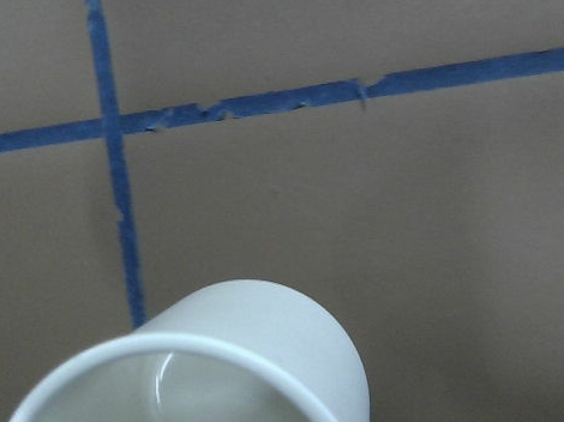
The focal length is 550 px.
The distance from the camera to the spot at (322, 243) is 10.3in.
The spot at (325, 49) has a depth from the camera of 9.9in.
The spot at (144, 48) has a depth from the camera of 10.8in.
